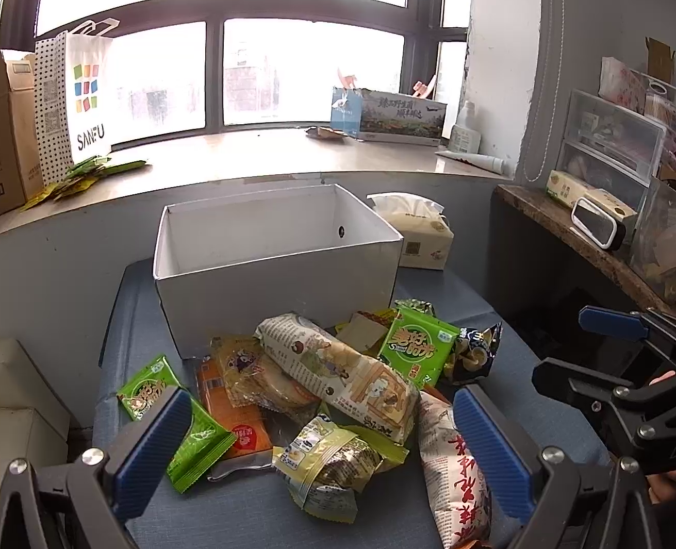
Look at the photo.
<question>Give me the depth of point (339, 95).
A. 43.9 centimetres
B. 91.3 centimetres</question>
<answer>B.</answer>
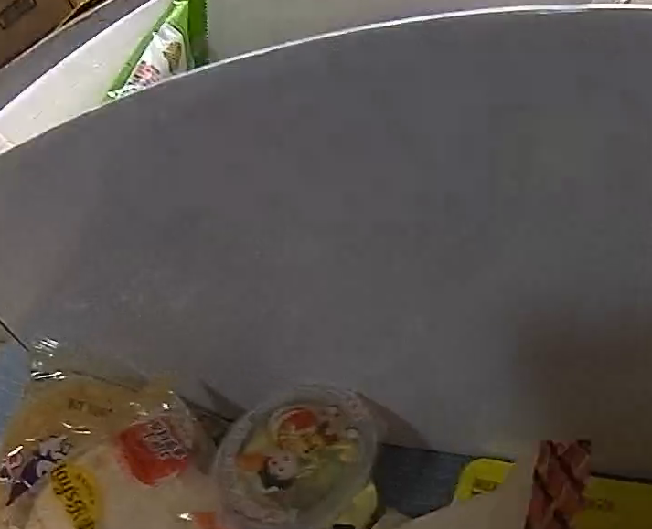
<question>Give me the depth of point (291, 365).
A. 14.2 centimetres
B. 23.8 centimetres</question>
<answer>A.</answer>
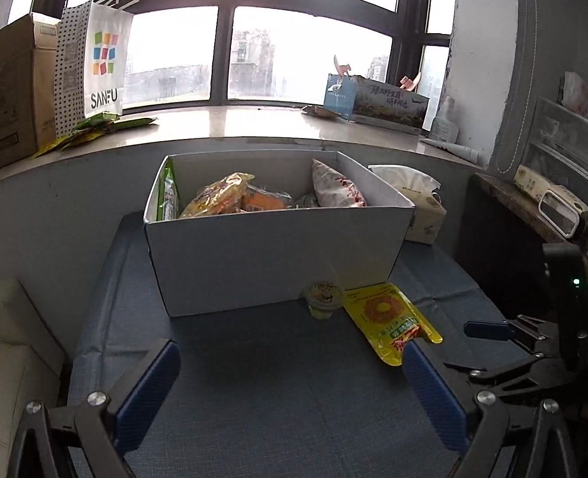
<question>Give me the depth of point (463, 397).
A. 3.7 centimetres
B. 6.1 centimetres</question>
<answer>B.</answer>
